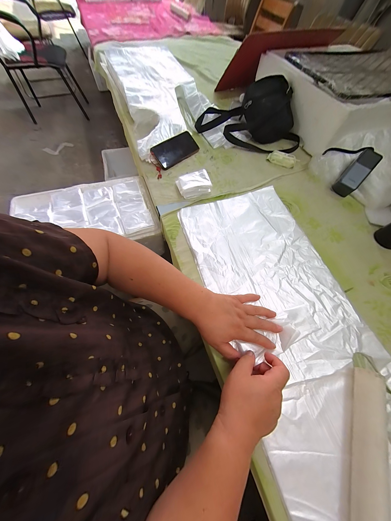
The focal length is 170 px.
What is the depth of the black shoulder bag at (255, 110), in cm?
60.3
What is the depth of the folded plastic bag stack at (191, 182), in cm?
50.9
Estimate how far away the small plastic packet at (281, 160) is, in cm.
58.3
